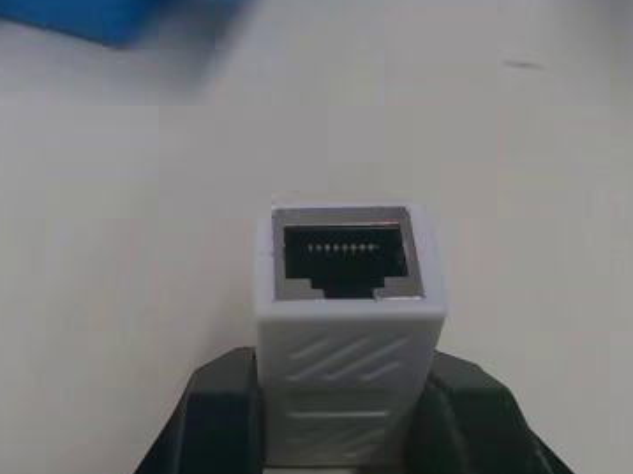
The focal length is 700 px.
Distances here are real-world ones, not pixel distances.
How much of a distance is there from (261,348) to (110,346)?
0.035m

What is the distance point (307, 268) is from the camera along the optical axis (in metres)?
0.077

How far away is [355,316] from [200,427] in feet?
0.065

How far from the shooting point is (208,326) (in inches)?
4.08

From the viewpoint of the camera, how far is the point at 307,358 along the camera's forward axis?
0.251 ft

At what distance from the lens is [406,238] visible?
0.265ft

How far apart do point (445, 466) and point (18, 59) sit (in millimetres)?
121

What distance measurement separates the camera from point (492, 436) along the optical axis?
7.0cm

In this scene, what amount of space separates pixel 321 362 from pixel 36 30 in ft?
0.366

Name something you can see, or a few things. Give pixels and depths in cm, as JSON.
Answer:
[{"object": "white coupler", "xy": [348, 330], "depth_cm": 7.3}]

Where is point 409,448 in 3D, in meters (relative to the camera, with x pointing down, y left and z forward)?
(0.026, -0.011, 0.084)

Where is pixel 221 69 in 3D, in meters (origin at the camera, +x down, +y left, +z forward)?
(-0.035, 0.020, 0.149)

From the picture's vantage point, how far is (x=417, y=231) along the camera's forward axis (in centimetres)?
8.2

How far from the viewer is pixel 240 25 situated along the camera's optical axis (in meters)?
0.160

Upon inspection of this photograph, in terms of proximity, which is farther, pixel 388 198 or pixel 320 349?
pixel 388 198

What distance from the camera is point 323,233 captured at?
3.17 inches

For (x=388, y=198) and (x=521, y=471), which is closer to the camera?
(x=521, y=471)

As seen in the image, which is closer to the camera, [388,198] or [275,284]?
[275,284]
